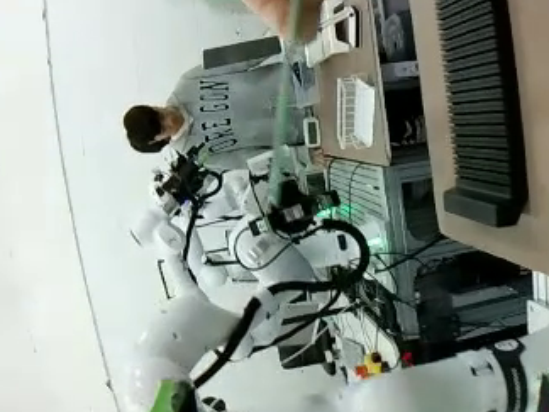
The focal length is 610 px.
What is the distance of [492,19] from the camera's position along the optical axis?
69.9 cm

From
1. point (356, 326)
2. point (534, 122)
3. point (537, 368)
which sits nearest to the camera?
point (534, 122)

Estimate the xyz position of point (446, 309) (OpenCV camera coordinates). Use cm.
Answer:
(64.2, 39.0, 220.4)

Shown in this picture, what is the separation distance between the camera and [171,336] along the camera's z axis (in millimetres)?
979

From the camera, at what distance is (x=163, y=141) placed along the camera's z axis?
2.87 metres

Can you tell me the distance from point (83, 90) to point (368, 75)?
3838mm

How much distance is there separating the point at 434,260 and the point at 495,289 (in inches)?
10.78

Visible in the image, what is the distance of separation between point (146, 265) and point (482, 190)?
4.90 metres

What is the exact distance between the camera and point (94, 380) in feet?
17.72

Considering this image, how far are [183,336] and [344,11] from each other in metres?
1.42

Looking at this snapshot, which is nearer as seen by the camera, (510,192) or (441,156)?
(510,192)

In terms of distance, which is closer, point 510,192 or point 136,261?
point 510,192

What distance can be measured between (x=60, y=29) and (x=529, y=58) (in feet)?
16.61

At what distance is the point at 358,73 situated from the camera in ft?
6.53

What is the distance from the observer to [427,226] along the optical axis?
80.71 inches

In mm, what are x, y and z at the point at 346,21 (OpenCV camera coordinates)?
(242, -645, 2053)

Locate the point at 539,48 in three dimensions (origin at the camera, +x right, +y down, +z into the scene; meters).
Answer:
(0.303, -0.185, 0.644)

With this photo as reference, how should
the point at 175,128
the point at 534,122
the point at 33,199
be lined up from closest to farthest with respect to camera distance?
the point at 534,122 < the point at 175,128 < the point at 33,199

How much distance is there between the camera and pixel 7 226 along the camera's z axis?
5.04 m

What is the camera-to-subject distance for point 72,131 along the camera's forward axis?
5144 millimetres

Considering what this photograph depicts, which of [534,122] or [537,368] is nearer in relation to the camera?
[534,122]

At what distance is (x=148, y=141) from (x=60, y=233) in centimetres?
276.9

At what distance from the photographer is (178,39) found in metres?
5.31
